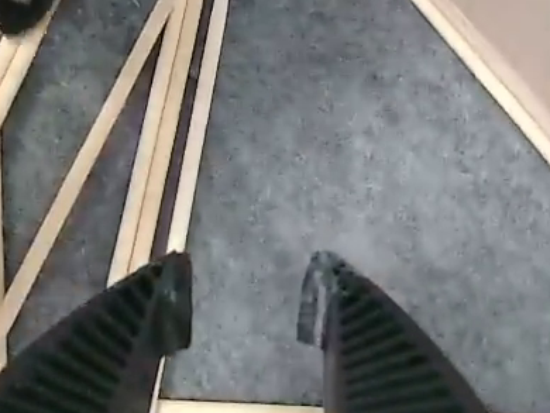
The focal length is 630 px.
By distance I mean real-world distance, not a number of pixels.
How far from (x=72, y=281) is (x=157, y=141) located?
52 millimetres

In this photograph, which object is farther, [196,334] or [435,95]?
[435,95]

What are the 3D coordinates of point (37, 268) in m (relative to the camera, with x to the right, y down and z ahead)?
(-0.072, 0.019, 0.192)

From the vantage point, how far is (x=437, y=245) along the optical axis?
229 mm

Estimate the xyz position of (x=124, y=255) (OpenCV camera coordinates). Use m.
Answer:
(-0.047, 0.015, 0.198)

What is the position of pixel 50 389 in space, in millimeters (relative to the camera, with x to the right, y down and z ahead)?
(-32, 26, 91)

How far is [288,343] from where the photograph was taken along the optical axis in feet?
0.693

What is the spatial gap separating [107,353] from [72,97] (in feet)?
0.425

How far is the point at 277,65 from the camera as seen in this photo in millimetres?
226

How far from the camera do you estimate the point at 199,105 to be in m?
0.211

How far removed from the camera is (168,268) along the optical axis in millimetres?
126

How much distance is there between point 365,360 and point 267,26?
155 mm

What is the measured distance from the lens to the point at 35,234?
198mm

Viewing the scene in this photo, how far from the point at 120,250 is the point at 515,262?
139 millimetres

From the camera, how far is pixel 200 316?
206mm

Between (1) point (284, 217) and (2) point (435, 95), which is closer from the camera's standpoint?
(1) point (284, 217)

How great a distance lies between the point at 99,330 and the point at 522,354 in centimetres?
17.2

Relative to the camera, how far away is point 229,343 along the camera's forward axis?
207mm

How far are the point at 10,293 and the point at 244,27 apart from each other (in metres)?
0.120

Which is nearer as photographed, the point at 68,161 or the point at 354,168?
the point at 68,161

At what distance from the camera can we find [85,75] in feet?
0.687
